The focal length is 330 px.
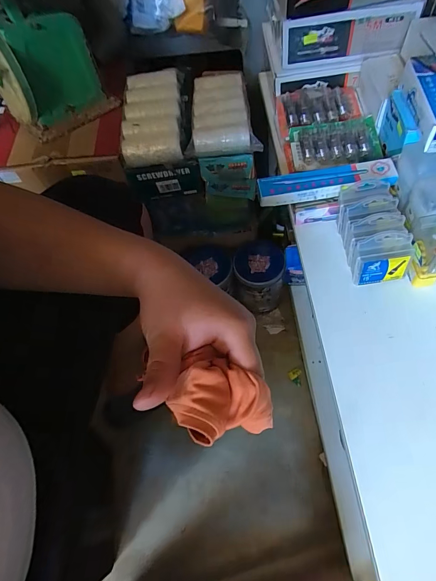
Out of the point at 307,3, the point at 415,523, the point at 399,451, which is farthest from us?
the point at 307,3

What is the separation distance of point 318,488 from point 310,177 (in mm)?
594

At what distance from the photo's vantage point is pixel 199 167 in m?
0.556

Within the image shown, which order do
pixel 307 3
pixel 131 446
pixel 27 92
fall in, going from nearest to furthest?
1. pixel 307 3
2. pixel 27 92
3. pixel 131 446

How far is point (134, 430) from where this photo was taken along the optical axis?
28.61 inches

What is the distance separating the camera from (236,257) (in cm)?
73.9

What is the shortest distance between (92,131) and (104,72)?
0.181 meters

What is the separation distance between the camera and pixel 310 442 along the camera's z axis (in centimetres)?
68.8

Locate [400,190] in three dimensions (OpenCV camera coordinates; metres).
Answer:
(0.270, -0.147, 0.457)

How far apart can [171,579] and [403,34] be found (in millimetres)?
1026

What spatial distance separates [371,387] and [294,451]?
32.2 centimetres

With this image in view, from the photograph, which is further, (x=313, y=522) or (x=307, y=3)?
(x=313, y=522)

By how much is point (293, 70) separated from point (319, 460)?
746 mm

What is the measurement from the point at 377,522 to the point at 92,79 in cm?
73.9

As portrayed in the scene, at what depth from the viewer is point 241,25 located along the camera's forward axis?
627mm

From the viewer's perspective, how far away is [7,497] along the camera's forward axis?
0.303 metres

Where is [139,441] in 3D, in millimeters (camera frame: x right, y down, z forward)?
(-155, 310, 717)

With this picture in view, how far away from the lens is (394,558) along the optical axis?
0.332 meters

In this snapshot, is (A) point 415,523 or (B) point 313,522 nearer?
(A) point 415,523

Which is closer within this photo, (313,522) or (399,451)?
(399,451)

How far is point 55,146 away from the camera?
1.850 ft

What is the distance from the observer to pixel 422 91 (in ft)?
1.342

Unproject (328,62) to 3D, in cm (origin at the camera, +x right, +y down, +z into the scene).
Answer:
(19.4, -39.5, 54.6)
